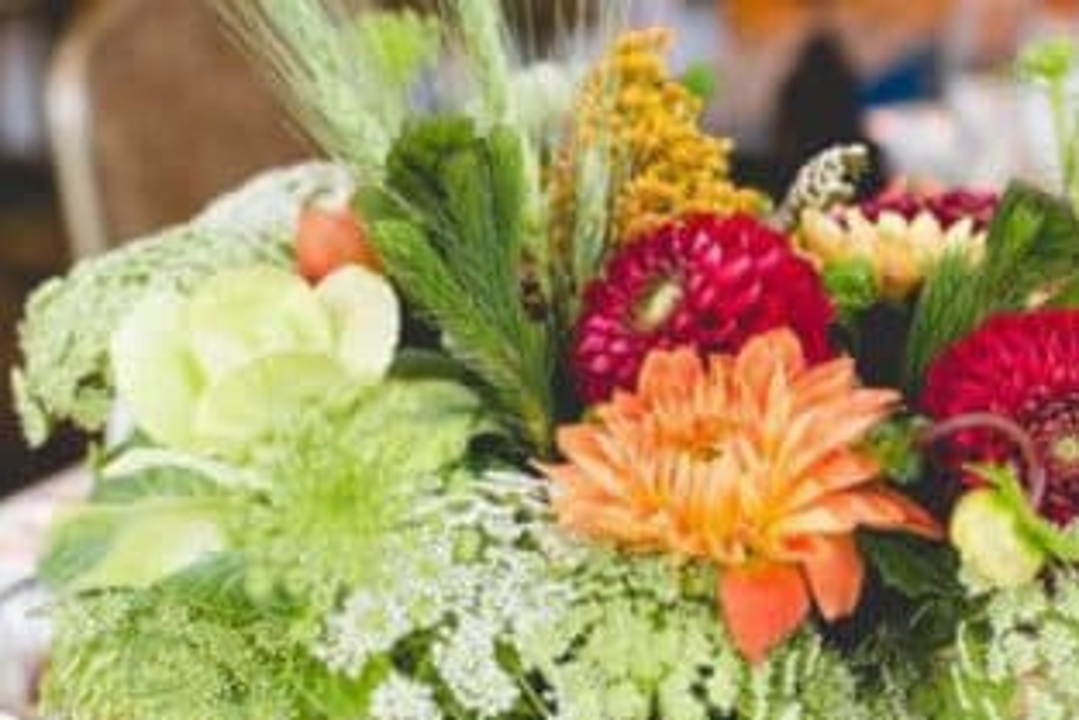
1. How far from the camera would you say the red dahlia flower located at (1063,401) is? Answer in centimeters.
101.6cm
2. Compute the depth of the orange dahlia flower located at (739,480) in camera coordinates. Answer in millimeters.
988mm
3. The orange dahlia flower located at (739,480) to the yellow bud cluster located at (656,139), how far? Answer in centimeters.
16.5cm
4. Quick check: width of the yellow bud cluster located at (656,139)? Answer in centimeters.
5.9cm
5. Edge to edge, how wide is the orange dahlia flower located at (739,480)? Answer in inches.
4.5in
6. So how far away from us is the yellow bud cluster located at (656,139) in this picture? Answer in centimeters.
110.7cm
